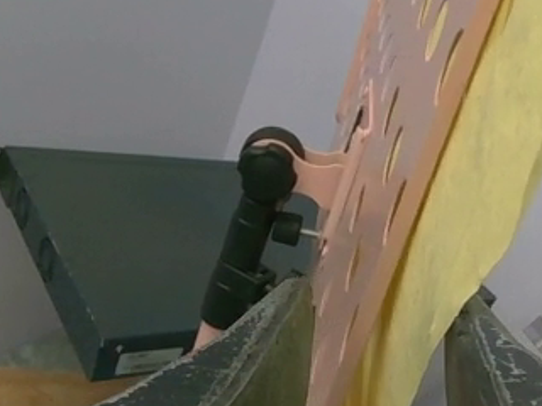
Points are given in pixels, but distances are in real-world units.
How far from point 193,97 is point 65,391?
0.404 m

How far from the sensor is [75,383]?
3.064 ft

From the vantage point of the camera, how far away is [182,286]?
24.88 inches

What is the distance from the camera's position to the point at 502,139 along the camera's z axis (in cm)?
11.7

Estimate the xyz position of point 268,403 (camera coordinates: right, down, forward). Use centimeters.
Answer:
(0.0, 3.0, 11.0)

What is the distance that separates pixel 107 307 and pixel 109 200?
6.54 inches

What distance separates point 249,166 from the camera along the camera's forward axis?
0.367 meters

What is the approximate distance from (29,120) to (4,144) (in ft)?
0.117

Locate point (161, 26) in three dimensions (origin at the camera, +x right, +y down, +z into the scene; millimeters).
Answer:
(-124, -210, 908)

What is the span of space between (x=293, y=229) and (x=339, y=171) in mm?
40

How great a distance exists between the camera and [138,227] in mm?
692

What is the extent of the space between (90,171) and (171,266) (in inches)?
6.54

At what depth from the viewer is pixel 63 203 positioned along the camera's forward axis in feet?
2.274

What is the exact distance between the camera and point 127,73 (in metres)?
0.905

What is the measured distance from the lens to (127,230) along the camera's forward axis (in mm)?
683

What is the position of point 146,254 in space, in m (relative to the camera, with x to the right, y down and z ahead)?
(-0.103, 0.044, 0.658)

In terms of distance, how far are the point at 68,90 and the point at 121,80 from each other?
0.231 ft

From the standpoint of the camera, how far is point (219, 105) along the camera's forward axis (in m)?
1.073
